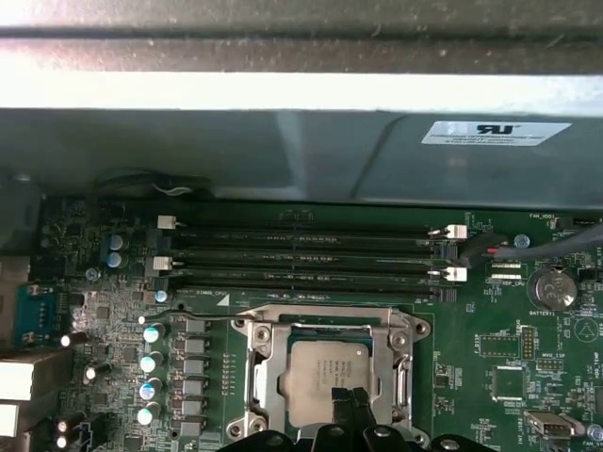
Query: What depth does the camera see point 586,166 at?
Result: Approximately 11.7 cm.
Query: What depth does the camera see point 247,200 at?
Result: Approximately 20.3 cm.
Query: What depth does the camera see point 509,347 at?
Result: Approximately 19.0 cm.
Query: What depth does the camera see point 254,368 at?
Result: Approximately 18.7 cm.
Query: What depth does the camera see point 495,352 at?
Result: Approximately 19.0 cm.
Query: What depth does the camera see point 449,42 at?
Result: Approximately 5.0 cm.
